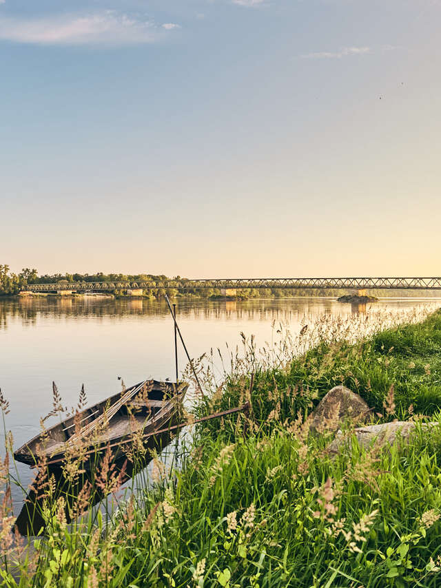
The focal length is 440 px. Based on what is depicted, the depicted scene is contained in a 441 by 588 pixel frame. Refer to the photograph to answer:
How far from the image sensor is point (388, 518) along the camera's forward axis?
441 centimetres

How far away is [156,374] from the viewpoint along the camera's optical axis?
28.4 m

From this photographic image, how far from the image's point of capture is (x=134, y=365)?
33.1 m

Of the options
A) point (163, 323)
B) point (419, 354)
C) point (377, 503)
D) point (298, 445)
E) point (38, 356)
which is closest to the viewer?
point (377, 503)

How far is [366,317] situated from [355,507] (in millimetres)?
13628

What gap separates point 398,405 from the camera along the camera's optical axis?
10.0 metres

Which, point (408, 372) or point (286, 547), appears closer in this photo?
point (286, 547)

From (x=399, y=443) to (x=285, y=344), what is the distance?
624cm

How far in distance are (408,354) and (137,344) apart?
33.7m

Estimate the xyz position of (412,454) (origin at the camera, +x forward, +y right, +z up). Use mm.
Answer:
(5688, 2499, -2095)

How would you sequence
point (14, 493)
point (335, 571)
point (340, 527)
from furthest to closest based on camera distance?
1. point (14, 493)
2. point (335, 571)
3. point (340, 527)

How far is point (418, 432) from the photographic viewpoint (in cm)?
662

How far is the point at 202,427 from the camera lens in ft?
33.9

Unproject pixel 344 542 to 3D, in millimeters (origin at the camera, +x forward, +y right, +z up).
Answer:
(4270, 1216, -2435)

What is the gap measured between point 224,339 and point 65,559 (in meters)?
46.0

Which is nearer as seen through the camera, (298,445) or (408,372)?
(298,445)

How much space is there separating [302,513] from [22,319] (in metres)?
80.3

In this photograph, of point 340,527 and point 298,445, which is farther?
point 298,445

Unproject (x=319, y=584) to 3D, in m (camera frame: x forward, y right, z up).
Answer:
(3.91, 0.89, -2.61)

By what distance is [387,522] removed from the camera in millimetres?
4445

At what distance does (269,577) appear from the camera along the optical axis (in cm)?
383

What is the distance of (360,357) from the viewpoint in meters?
11.1

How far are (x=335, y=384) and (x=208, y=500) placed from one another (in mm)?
7077
